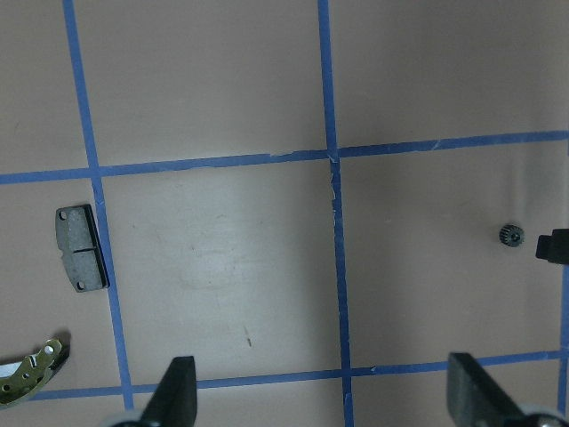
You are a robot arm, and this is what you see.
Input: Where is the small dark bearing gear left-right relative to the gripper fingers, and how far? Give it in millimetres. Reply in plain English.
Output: Estimate: 219 millimeters right.
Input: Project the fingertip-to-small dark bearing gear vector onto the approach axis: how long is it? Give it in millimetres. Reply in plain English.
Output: 271 millimeters or so.
